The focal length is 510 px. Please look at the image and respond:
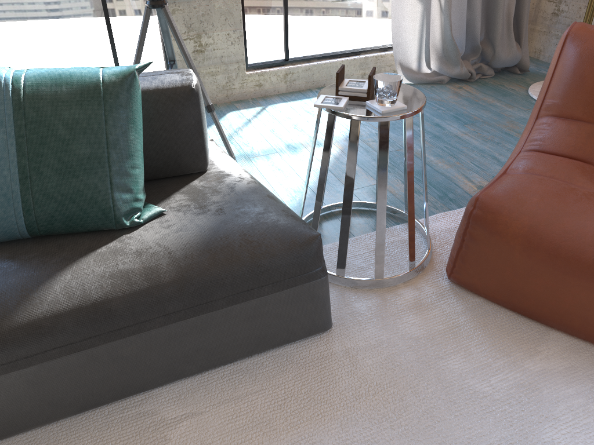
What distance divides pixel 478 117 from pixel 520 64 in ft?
3.14

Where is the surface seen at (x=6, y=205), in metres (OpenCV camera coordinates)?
(-0.76, -0.04, 1.35)

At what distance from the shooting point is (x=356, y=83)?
5.68 feet

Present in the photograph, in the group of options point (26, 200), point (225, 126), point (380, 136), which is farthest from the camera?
point (225, 126)

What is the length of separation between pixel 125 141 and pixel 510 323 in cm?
132

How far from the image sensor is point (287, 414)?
1.39m

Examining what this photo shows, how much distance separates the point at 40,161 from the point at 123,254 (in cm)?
33

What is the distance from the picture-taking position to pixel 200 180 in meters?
1.73

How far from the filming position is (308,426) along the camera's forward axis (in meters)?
1.36

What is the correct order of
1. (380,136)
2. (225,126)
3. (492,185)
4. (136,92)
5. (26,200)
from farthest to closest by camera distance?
(225,126), (492,185), (380,136), (136,92), (26,200)

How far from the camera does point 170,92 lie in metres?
1.63

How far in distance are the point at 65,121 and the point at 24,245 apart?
355mm

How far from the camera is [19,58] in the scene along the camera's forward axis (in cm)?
284

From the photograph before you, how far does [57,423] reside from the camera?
4.54 ft

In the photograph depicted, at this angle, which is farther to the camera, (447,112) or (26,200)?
(447,112)

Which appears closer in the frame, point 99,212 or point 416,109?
point 99,212

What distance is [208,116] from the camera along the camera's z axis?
318 centimetres

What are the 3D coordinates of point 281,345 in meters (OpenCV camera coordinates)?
(-0.05, 0.38, 1.58)

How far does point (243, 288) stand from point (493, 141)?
77.4 inches

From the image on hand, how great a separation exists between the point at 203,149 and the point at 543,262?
45.1 inches

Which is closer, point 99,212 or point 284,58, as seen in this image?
point 99,212

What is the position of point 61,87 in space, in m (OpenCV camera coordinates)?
(-0.64, -0.36, 1.39)

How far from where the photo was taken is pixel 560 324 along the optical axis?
1608 millimetres
